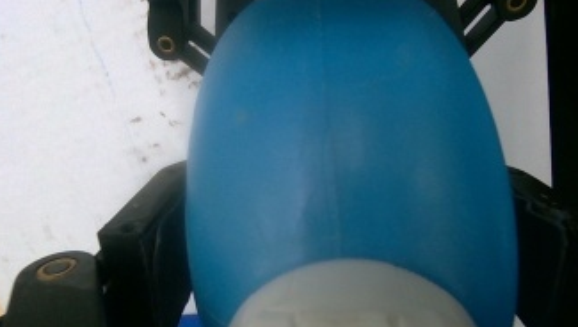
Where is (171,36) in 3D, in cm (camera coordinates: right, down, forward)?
(-3.3, -3.6, 11.1)

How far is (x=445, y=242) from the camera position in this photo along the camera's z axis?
0.065 meters

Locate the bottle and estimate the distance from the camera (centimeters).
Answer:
(351, 162), 6.5 centimeters

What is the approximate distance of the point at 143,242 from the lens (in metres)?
0.071

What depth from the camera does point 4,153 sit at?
0.333 meters

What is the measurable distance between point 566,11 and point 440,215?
316mm

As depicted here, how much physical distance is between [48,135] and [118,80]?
83 mm

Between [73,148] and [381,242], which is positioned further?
[73,148]

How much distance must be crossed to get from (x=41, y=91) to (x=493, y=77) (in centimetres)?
33.3

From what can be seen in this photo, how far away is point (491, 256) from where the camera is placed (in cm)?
6.7

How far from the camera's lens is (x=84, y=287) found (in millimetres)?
64

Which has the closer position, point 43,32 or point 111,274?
point 111,274

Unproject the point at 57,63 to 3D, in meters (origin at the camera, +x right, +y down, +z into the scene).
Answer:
(-0.175, -0.076, 0.299)

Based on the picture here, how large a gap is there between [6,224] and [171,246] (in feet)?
1.189

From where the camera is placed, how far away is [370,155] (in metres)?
0.065

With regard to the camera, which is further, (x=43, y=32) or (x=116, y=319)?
(x=43, y=32)

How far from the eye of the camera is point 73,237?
0.348 meters

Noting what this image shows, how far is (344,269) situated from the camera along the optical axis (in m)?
0.061
